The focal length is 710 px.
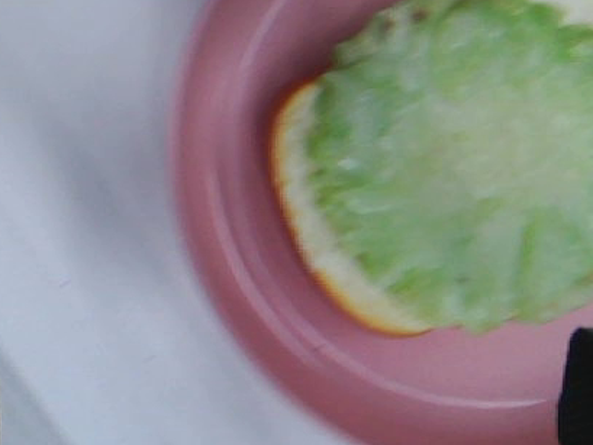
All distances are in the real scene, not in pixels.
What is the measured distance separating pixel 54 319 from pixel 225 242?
0.223 feet

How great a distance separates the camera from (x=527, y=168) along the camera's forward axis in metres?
0.226

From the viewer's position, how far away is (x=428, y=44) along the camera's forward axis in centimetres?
22.4

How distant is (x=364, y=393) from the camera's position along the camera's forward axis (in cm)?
25.7

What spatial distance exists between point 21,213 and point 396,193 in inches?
5.10

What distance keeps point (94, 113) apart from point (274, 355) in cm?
10.4

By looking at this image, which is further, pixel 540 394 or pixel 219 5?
pixel 540 394

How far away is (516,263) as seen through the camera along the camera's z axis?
22.9 cm

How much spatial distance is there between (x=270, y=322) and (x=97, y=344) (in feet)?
0.205

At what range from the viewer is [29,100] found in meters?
0.245

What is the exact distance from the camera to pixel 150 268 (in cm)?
25.3

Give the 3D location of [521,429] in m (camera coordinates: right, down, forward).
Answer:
(0.080, 0.073, 0.261)

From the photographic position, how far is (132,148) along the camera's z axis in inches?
9.81

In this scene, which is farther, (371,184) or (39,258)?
(39,258)

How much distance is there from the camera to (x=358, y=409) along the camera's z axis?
0.253 m

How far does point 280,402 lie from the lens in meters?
0.261

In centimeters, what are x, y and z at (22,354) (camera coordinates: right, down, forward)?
(-9.7, 4.6, 25.3)

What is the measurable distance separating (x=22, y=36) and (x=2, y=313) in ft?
0.317

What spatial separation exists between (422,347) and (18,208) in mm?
151

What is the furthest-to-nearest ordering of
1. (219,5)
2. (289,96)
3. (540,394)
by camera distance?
1. (540,394)
2. (289,96)
3. (219,5)

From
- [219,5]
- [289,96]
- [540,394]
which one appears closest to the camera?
[219,5]

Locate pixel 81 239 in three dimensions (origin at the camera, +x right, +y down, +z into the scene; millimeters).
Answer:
(-75, 6, 250)

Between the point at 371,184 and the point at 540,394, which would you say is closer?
the point at 371,184
